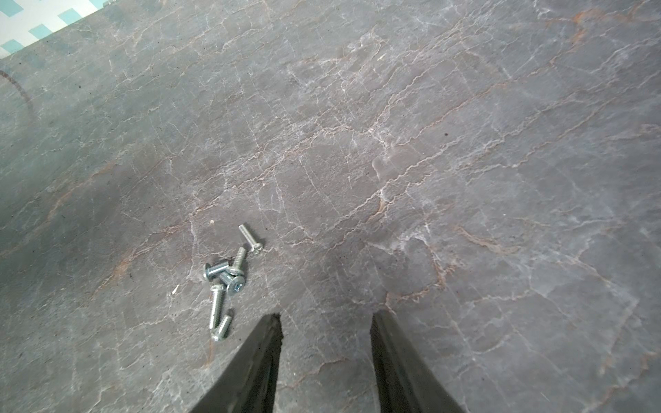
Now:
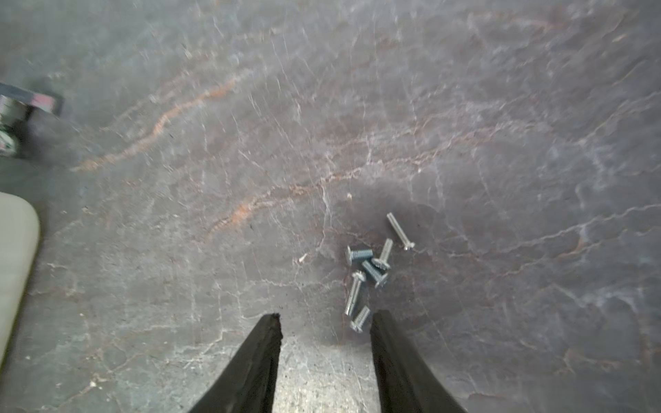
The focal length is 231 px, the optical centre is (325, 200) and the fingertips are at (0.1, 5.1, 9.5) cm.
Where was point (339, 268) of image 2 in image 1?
[206, 288]
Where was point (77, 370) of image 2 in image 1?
out of view
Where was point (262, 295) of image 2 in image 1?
[140, 338]
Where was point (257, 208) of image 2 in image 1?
[136, 257]
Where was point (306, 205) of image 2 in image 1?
[177, 241]
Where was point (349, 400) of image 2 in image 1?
out of view
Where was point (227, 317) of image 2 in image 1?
[106, 374]
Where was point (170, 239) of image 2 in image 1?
[56, 314]
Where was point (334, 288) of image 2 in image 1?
[203, 308]
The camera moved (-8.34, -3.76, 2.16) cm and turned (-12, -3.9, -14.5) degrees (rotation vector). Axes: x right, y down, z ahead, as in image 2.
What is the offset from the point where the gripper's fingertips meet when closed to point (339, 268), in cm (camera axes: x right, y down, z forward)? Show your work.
Match in image 1: (206, 288)
Lens distortion: small
With the camera's turn undone = (206, 288) rotated by (12, 3.9, 14.5) degrees = (219, 207)
Shift in x = 219 - 339 = -120 px
Pixels from centre = 219 - 325 = -106 px
Depth = (focal length * move right - pixels from centre * move ahead) / shift = (231 * (-8.34) - (-106) * 2.16) / (-120) = (-1926.54 - (-228.96)) / (-120) = -1697.58 / (-120) = 14.1 cm
Right of the camera: about 0.9 cm
Down from the camera: about 3.9 cm
Offset = (right, down, depth) - fingertips = (0.9, 3.9, 14.1) - (0.1, 5.1, 9.5) = (0.8, -1.2, 4.6) cm
Between the fingers? no
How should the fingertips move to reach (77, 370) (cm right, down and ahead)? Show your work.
Match in image 1: out of view, so can't triangulate
Depth by eye: about 16.9 cm
Right of the camera: about -18.2 cm
Down from the camera: about 11.7 cm
Offset = (right, down, depth) - fingertips = (-18.2, 11.7, 16.9) - (0.1, 5.1, 9.5) = (-18.3, 6.6, 7.4) cm
Between the fingers? no
